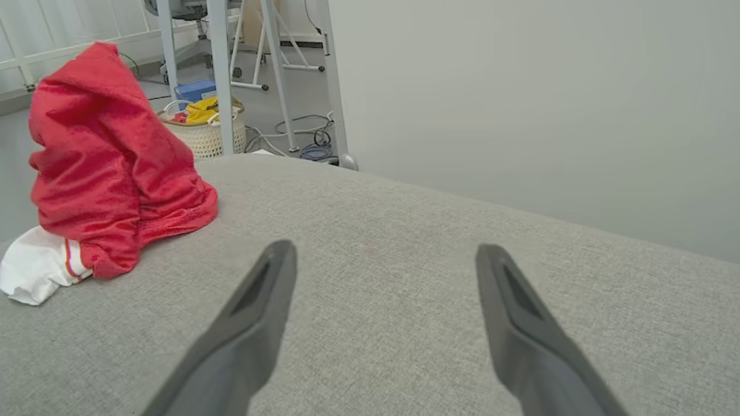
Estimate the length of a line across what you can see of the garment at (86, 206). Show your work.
Real size ≈ 15.0 cm
Opposite edges: (29, 113), (127, 272)
Size in pixels = √((127 - 29)² + (272 - 113)²) = 187 px
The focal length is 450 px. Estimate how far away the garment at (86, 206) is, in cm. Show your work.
Distance from the camera = focal length × real size / size in pixels = 450 × 15.0 / 187 = 36.1 cm
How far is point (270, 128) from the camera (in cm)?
181.1
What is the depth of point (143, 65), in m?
2.861
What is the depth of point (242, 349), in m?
0.078
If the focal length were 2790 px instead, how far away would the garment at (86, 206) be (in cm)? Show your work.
Distance from the camera = focal length × real size / size in pixels = 2790 × 15.0 / 187 = 223.8 cm
